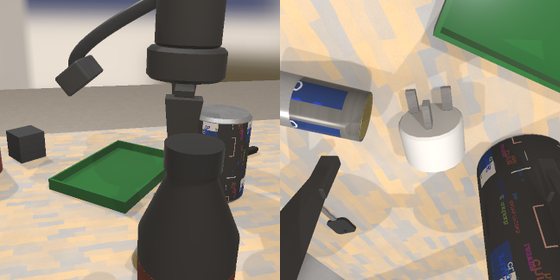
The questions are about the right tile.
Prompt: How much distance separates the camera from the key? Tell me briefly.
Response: 26.6 centimetres, roughly.

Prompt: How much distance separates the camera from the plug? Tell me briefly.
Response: 14.1 centimetres, roughly.

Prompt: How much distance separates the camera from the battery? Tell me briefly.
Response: 14.1 centimetres, roughly.

